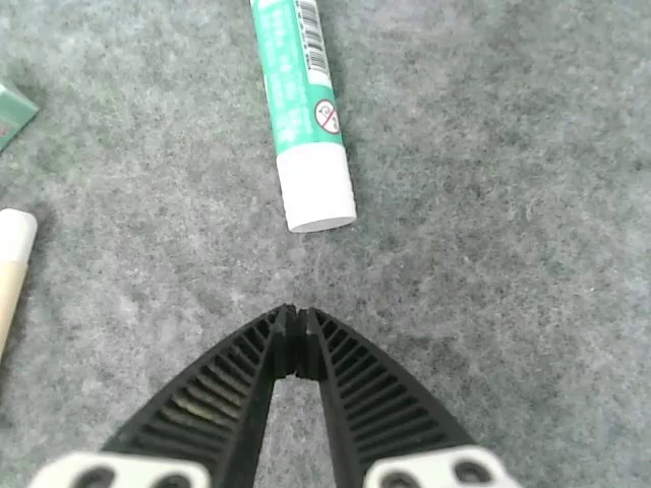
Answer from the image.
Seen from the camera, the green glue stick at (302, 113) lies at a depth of one hundred twenty-five millimetres.
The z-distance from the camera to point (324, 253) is one hundred forty millimetres.
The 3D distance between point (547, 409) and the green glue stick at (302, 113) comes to one hundred eight millimetres.
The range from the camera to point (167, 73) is one hundred fifty millimetres.
